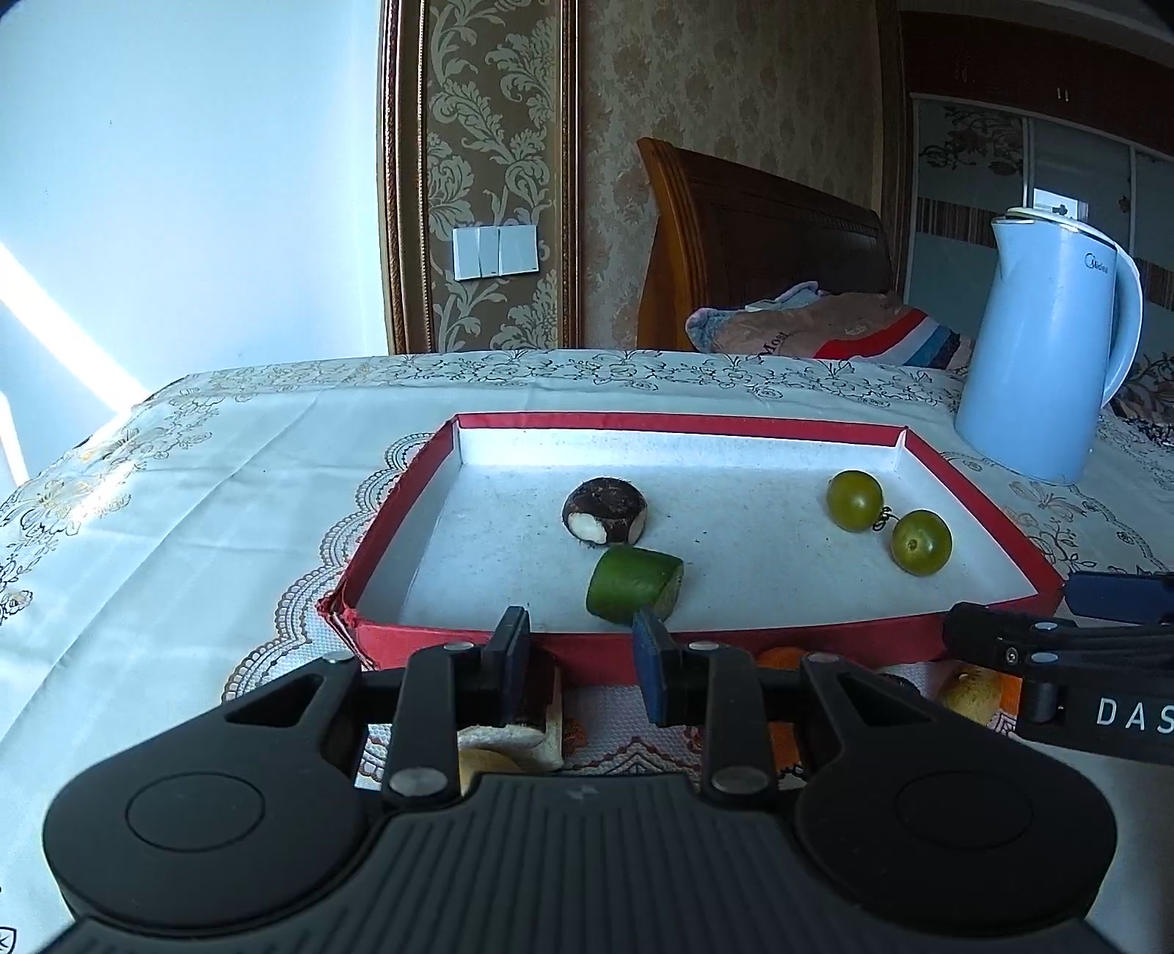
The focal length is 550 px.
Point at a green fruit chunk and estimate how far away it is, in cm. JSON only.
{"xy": [629, 577], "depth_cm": 21.3}
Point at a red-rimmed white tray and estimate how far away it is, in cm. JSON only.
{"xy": [470, 538], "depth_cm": 28.1}
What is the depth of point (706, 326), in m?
1.15
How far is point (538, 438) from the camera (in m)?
0.35
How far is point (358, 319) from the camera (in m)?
0.80
